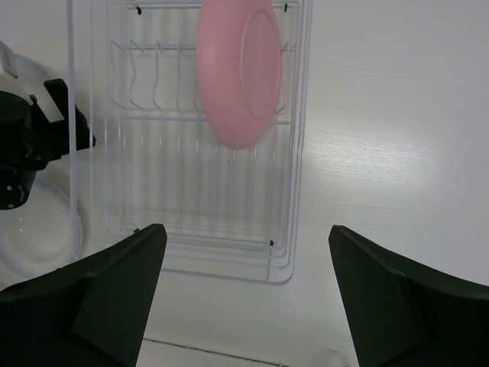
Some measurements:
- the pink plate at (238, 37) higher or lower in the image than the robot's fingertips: higher
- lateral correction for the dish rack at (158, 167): left
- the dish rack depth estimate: 50.3 centimetres
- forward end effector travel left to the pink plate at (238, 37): 21.8 centimetres
